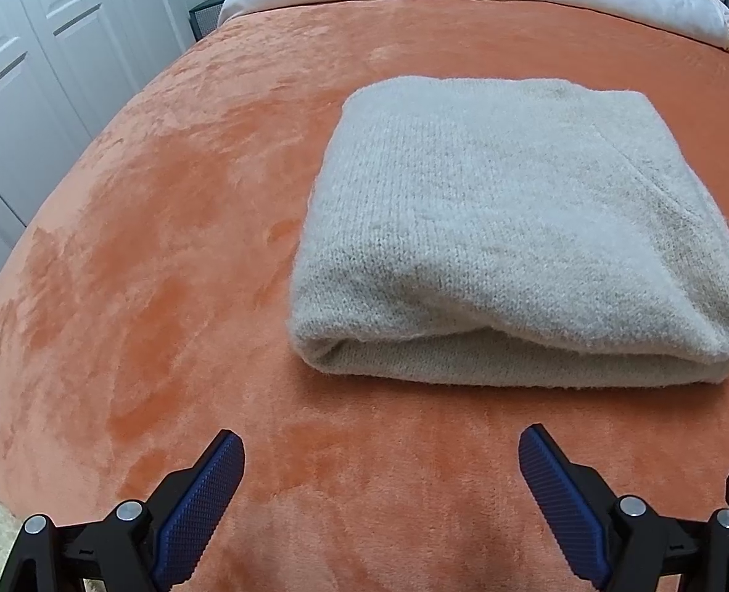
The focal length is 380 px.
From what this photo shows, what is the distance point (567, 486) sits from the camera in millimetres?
72

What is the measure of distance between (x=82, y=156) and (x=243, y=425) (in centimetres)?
48.1

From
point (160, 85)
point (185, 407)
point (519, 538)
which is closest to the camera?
point (519, 538)

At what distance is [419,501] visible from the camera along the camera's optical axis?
0.14 meters

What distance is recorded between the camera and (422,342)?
0.532ft

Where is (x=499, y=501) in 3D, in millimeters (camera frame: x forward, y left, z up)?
(140, -58, -88)

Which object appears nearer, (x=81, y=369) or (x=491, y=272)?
(x=491, y=272)

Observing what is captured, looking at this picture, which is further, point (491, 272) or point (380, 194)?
point (380, 194)

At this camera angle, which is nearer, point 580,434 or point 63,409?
point 580,434

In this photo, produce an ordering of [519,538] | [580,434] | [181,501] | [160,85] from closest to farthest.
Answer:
[181,501], [519,538], [580,434], [160,85]

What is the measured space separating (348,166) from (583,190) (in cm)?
11.9

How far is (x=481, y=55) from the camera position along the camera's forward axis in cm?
41.5

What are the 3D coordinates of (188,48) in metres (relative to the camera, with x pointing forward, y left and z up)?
(1.342, 0.816, 1.152)

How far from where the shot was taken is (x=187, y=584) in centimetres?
12.8

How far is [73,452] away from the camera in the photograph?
0.547ft

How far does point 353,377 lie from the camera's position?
0.595 ft

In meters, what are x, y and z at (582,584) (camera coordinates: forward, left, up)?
(0.110, -0.096, -0.126)

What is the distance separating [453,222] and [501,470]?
0.11 metres

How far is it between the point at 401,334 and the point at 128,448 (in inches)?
6.34

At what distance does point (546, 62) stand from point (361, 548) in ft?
1.84

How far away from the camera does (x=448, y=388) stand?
173 mm

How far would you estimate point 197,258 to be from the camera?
0.24m

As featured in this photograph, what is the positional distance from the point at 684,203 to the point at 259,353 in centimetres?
25.2
